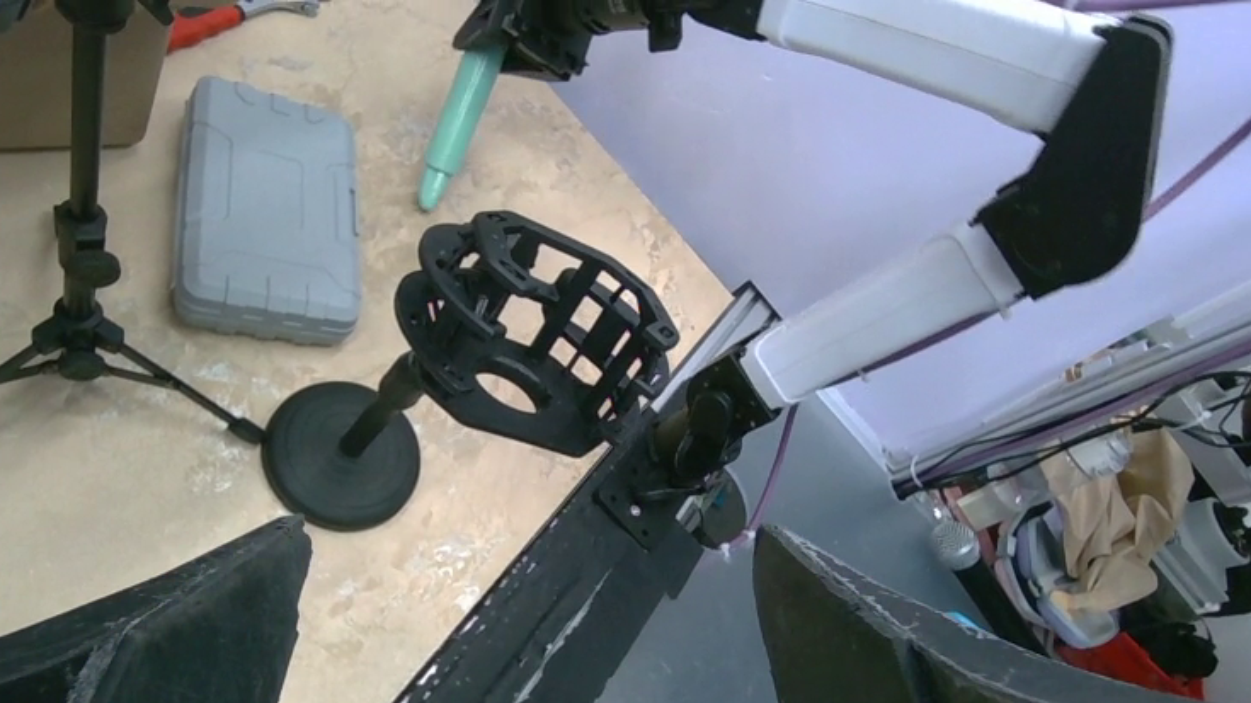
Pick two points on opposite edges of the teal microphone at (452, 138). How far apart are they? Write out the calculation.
Physical size ≈ 14.3 cm
Endpoints: (426, 211), (486, 48)
Apparent size = sqrt((486 - 426)^2 + (211 - 48)^2) = 174 px
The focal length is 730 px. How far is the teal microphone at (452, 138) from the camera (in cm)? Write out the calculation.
Distance = focal length * physical size / apparent size = 730 * 14.3 / 174 = 60.0 cm
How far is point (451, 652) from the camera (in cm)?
49.8
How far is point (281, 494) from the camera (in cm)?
47.6
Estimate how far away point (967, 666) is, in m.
0.08
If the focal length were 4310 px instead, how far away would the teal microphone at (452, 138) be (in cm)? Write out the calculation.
Distance = focal length * physical size / apparent size = 4310 * 14.3 / 174 = 354.2 cm
